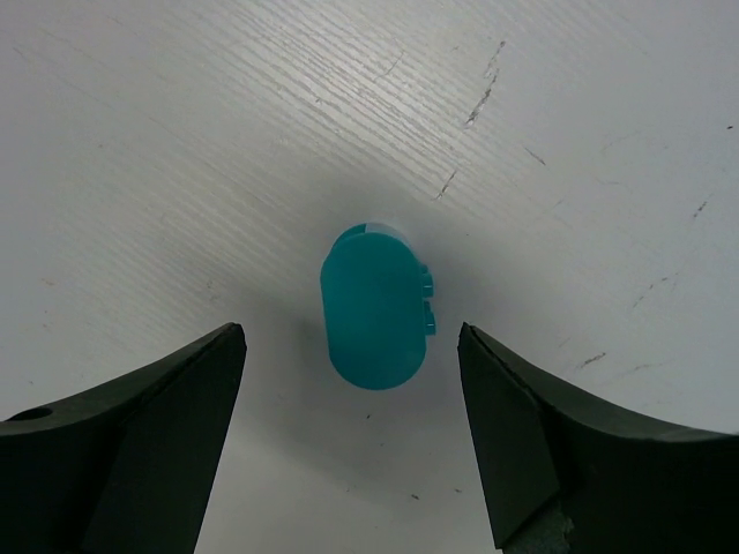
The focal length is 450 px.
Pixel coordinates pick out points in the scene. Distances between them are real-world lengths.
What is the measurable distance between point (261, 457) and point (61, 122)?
17.7 centimetres

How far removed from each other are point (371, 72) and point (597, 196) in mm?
109

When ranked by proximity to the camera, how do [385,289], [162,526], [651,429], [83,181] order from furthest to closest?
1. [83,181]
2. [385,289]
3. [162,526]
4. [651,429]

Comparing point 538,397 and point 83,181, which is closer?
point 538,397

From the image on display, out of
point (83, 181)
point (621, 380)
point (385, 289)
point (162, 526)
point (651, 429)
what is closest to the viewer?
point (651, 429)

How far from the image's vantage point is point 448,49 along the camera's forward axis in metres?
0.18

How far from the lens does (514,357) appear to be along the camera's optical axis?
111 mm

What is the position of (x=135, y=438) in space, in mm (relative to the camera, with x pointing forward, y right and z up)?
(80, -42, -27)

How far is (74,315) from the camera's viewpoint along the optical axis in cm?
20.9

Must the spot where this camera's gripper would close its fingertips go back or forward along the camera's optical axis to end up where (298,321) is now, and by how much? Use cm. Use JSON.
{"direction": "forward", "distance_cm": 5.9}

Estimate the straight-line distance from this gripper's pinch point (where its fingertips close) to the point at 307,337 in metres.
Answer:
0.07

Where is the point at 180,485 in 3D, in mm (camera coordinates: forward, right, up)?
(100, -42, -45)

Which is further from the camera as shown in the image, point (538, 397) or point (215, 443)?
point (215, 443)

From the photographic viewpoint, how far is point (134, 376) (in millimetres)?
96

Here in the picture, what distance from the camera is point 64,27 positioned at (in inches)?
7.04

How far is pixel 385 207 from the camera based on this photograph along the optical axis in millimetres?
195

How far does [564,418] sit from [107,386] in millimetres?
86

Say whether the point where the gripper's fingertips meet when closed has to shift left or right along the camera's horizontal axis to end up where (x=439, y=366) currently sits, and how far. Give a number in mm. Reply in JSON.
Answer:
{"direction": "right", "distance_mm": 39}

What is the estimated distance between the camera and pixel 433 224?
7.75 inches

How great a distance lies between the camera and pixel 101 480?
0.230 ft

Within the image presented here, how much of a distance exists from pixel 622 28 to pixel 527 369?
15.6 cm

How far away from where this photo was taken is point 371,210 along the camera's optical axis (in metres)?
0.20

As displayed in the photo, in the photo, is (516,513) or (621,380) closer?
(516,513)

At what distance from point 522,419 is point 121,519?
0.247 ft

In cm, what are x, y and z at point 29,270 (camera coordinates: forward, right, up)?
(20.4, -15.5, 0.6)

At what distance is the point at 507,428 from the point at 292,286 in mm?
128

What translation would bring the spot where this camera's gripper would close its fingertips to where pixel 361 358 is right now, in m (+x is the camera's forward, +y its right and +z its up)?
(0.029, 0.003, -0.013)
